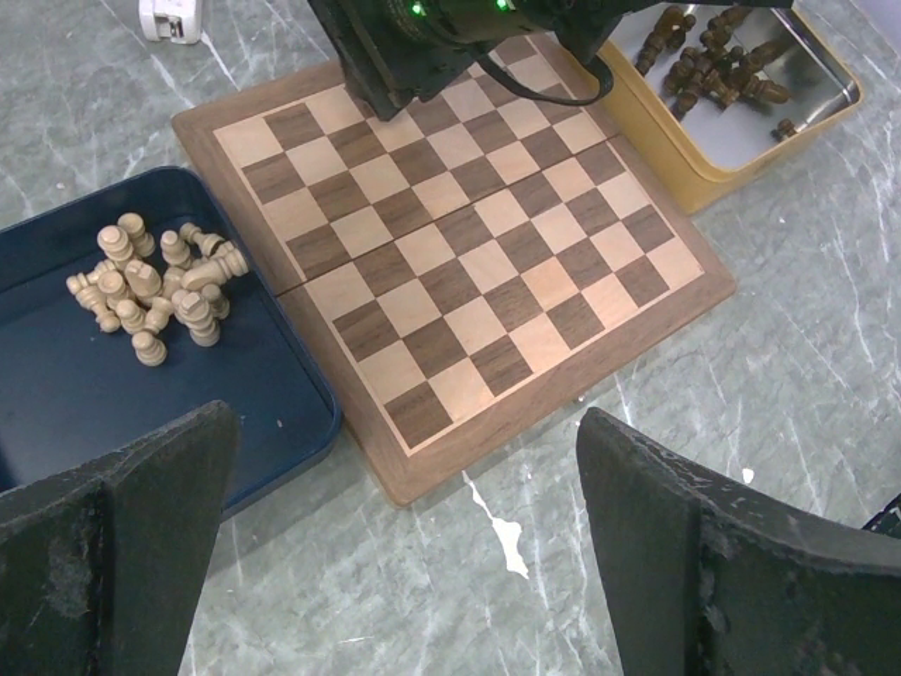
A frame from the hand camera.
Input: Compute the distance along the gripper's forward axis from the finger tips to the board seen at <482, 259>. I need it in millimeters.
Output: It's 213 mm.
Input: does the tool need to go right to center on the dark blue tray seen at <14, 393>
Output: Nope.
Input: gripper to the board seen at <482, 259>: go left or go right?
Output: From what I can see, right.
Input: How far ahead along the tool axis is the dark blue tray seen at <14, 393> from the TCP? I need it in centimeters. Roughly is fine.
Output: 11 cm more.
